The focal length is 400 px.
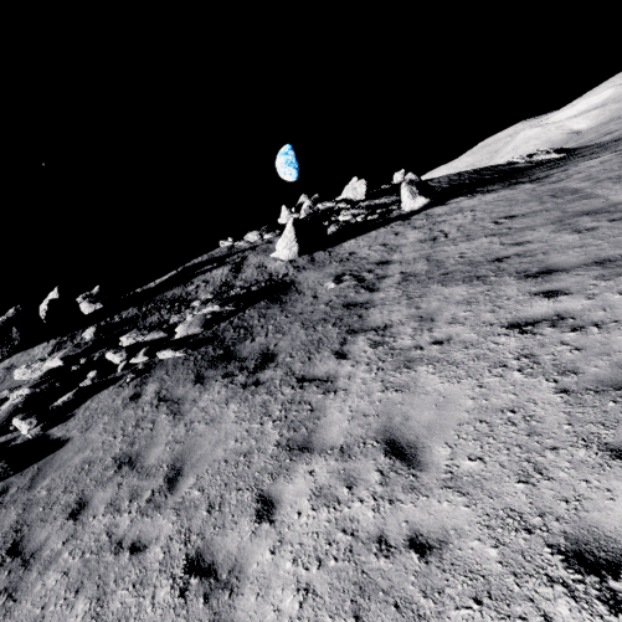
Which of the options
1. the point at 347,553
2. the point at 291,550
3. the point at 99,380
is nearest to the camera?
the point at 347,553

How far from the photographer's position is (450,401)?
18.2ft

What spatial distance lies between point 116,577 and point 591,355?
6746mm

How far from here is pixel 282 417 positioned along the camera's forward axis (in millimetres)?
7307

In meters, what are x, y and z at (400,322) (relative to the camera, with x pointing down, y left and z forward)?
(0.25, -2.01, 9.09)

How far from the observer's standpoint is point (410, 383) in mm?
6491

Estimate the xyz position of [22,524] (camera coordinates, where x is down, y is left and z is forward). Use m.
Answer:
(3.95, 5.34, 7.17)

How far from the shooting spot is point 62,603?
16.8 ft

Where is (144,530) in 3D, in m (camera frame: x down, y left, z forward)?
(3.26, 2.48, 5.82)

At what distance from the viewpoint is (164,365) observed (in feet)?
40.5

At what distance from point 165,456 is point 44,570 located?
2.41 meters

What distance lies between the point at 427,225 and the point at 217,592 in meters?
17.1

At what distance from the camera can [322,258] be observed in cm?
1951

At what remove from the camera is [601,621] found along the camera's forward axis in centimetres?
264

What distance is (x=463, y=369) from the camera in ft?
20.1

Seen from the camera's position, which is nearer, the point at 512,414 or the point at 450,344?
the point at 512,414

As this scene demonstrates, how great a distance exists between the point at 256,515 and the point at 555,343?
471cm

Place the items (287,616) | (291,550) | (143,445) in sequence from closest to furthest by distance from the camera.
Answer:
(287,616)
(291,550)
(143,445)

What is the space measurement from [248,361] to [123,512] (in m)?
4.81

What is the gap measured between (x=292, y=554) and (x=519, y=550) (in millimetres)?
2298

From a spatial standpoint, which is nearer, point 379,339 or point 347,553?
point 347,553

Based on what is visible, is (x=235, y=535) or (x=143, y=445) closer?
(x=235, y=535)
